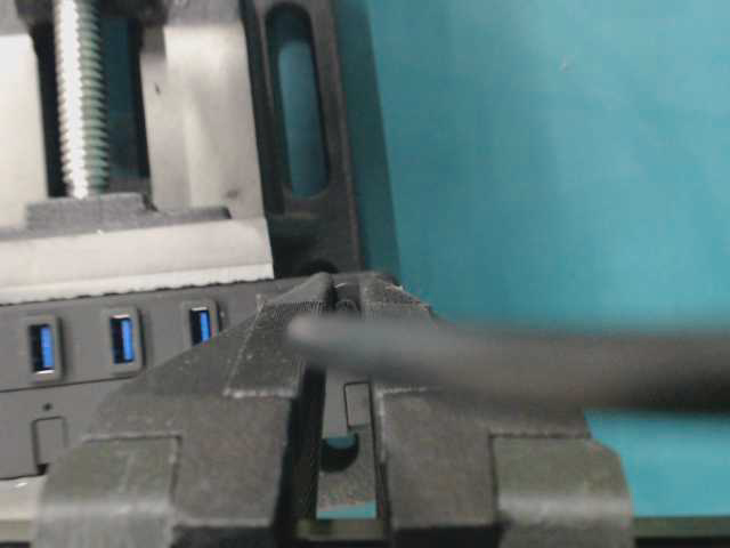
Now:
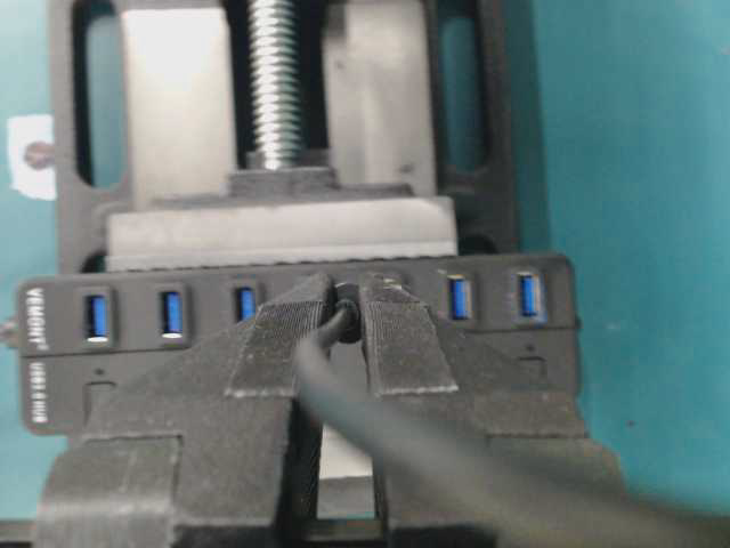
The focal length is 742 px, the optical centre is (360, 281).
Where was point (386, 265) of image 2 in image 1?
[197, 292]
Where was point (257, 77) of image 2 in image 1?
[62, 102]
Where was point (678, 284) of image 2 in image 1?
[533, 303]
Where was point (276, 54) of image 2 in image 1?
[81, 78]
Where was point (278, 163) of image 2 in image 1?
[86, 191]
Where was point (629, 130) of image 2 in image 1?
[474, 150]
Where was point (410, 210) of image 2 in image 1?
[224, 234]
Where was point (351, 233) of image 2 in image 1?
[161, 261]
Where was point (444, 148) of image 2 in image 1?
[280, 174]
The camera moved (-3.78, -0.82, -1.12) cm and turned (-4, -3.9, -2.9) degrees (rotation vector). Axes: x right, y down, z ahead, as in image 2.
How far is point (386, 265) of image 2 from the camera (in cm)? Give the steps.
Same point in image 1: (197, 292)
Lens distortion: small
Without the rotation = (197, 292) rotated by (4, 3.9, 2.9) degrees = (250, 233)
Disparity in x = 250 − 386 = -136 px
Pixels from centre = 250 − 360 = -110 px
Depth = (focal length × move right − pixels from centre × move ahead) ÷ disparity = (742 × (-3.78) − (-110) × (-1.12)) ÷ (-136) = (-2804.76 − 123.2) ÷ (-136) = -2927.96 ÷ (-136) = 21.5 cm
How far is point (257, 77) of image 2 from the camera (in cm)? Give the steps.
Same point in image 1: (62, 102)
Lens distortion: small
Without the rotation = (62, 102) rotated by (4, 3.9, 2.9) degrees = (124, 38)
Disparity in x = 124 − 257 = -133 px
Pixels from centre = 124 − 360 = -236 px
Depth = (focal length × move right − pixels from centre × move ahead) ÷ disparity = (742 × (-3.78) − (-236) × (-1.12)) ÷ (-133) = (-2804.76 − 264.32) ÷ (-133) = -3069.08 ÷ (-133) = 23.1 cm
